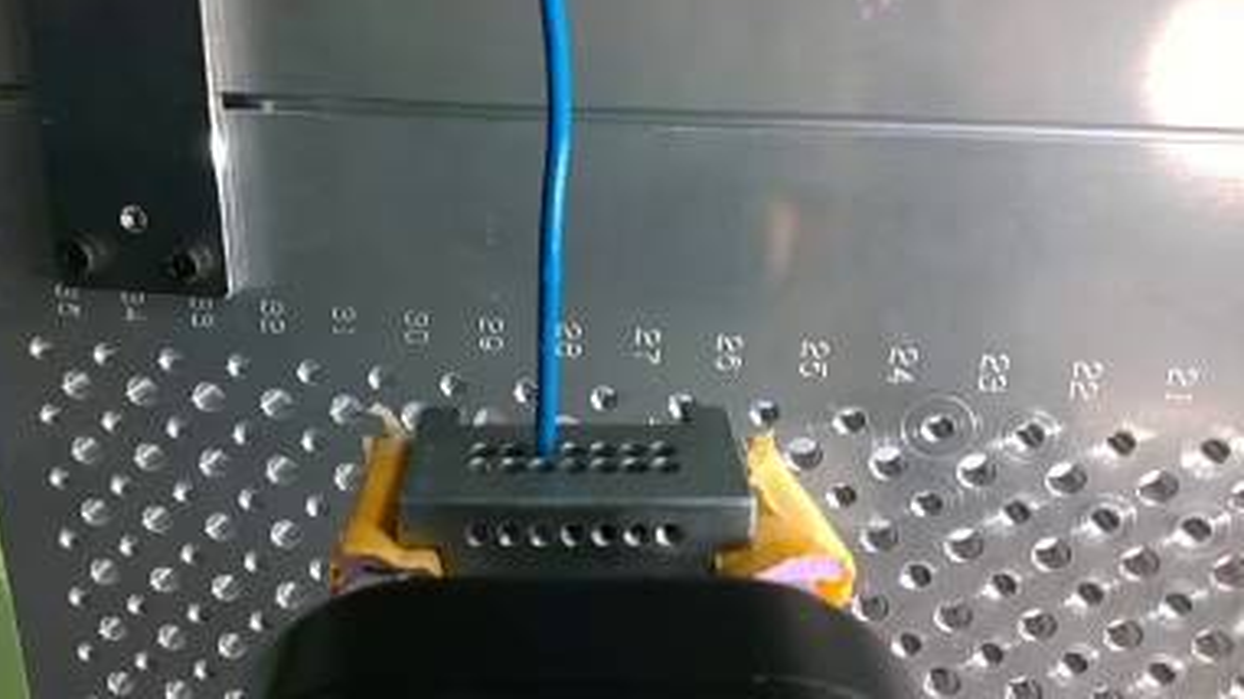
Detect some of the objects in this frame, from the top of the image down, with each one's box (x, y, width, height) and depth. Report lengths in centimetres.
- black screw: [56, 235, 52, 43], 25.6 cm
- black screw: [167, 245, 45, 39], 25.5 cm

